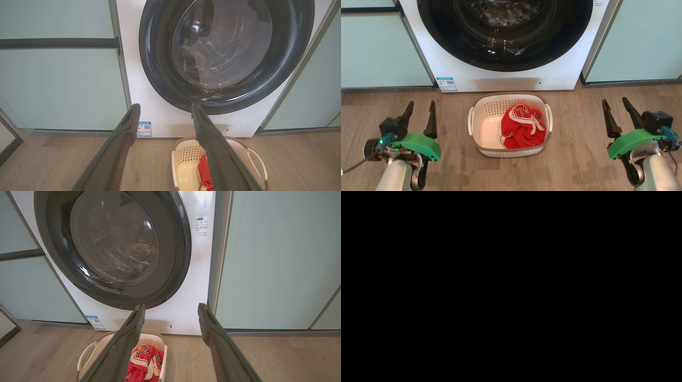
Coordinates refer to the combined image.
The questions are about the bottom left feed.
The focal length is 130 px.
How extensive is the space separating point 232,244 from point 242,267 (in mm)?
87

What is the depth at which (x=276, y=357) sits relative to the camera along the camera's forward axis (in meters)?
0.555

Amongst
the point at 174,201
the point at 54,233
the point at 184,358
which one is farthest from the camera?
the point at 184,358

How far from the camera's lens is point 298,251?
374 millimetres

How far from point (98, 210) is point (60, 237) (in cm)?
16.4

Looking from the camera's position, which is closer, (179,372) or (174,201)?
(174,201)

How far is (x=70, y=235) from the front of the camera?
16.84 inches

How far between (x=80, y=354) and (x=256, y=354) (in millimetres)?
855

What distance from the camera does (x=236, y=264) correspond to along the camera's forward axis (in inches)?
16.41

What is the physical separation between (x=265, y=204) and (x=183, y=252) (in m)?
0.237

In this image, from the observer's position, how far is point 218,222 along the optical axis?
35.6cm

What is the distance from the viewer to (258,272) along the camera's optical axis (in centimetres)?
42.5

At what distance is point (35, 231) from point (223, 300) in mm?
724

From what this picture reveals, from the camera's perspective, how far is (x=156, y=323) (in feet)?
2.077

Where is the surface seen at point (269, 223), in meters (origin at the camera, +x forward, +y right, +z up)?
(0.340, 0.269, 0.174)

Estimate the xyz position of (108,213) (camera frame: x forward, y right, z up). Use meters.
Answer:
(0.389, -0.185, 0.226)

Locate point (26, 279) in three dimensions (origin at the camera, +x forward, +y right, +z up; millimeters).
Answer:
(579, -670, 39)

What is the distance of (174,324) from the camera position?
62.0cm

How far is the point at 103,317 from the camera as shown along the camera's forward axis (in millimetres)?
661

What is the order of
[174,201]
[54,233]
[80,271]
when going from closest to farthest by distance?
[174,201]
[54,233]
[80,271]

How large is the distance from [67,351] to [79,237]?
0.626m

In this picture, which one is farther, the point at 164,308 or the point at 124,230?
the point at 164,308

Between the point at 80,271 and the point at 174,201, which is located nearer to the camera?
the point at 174,201
